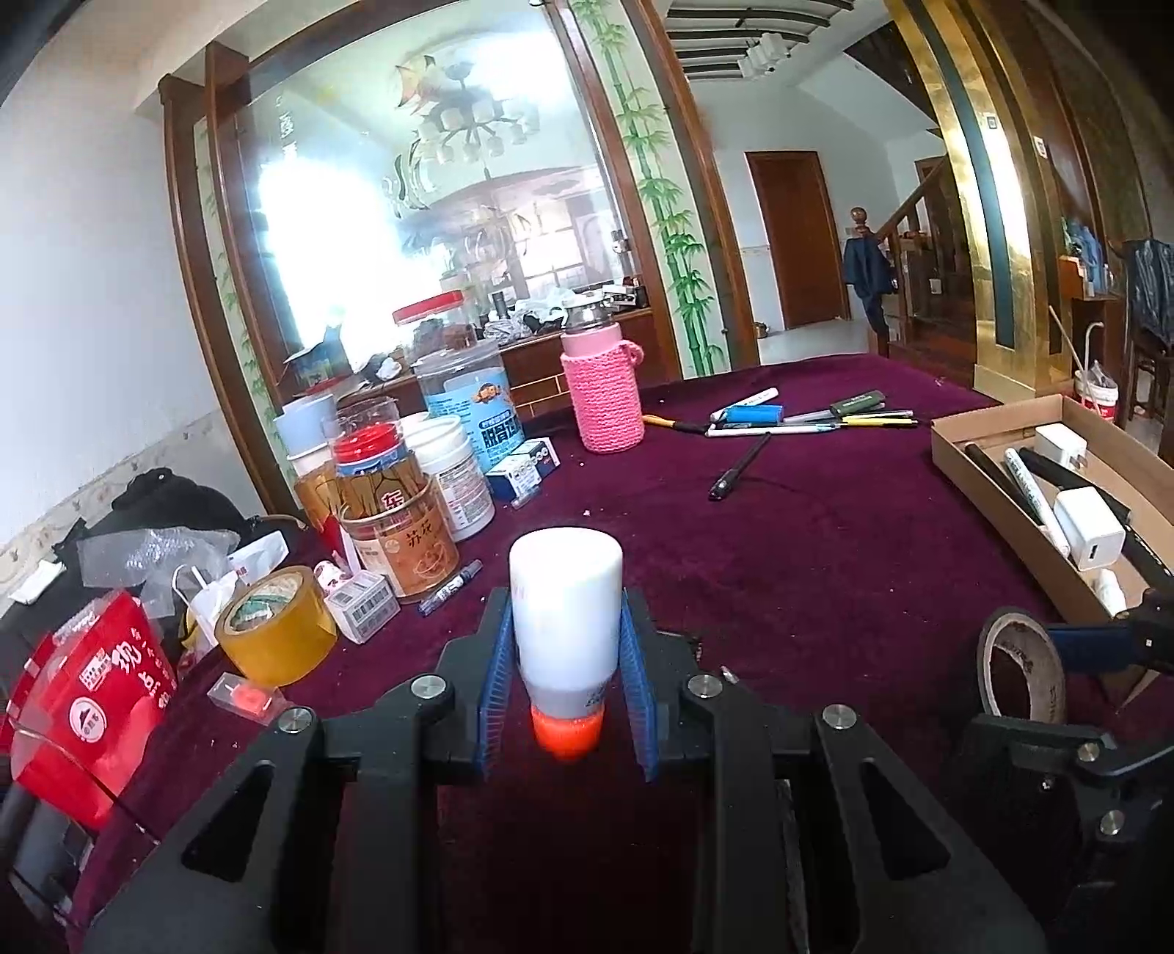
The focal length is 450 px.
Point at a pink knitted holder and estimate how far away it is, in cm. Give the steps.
Position in the image: (601, 382)
Opposite edges: (574, 406), (637, 392)
Size in the image = √((637 - 574)² + (406 - 392)²) = 65 px
Real size ≈ 7.5 cm
Distance = focal length × real size / size in the image = 450 × 7.5 / 65 = 51.9 cm
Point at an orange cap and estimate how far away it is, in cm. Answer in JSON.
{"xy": [569, 740], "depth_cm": 10.9}
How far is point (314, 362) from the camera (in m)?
1.17
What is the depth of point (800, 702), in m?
0.18
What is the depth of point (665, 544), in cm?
33.5
